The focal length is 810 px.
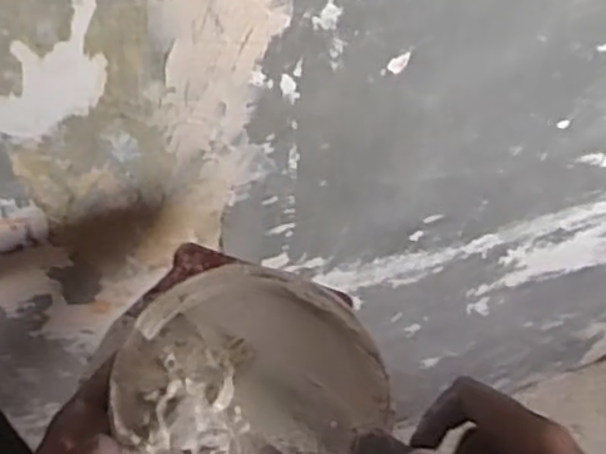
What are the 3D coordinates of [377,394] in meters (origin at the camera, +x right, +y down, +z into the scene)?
(0.047, 0.108, 0.535)

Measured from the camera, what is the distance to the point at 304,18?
20.56 inches

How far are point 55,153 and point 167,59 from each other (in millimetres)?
108

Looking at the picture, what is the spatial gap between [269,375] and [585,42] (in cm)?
37.9

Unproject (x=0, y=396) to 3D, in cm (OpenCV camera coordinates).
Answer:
(-33.4, 18.8, 86.7)

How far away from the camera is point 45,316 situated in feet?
2.45

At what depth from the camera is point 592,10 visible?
2.106ft

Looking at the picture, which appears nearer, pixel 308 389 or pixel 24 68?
pixel 24 68

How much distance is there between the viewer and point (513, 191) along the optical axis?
90.5 centimetres

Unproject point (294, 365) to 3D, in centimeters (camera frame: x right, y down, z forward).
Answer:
(-0.7, 9.2, 54.2)

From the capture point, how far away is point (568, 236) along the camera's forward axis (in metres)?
1.08

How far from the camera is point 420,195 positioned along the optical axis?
32.30 inches

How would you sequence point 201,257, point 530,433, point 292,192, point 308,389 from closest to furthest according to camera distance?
1. point 530,433
2. point 308,389
3. point 201,257
4. point 292,192

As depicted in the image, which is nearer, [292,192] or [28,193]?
[28,193]

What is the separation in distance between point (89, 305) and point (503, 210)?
472mm

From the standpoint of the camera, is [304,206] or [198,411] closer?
[198,411]

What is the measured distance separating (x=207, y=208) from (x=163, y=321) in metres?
0.17

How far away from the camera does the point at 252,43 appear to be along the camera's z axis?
52.3cm

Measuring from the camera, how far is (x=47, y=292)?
2.348 feet

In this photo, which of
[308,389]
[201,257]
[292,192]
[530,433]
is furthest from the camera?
[292,192]

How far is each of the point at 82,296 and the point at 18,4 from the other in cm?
37.9

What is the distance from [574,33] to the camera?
2.163 feet

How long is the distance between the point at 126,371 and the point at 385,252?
0.46 metres
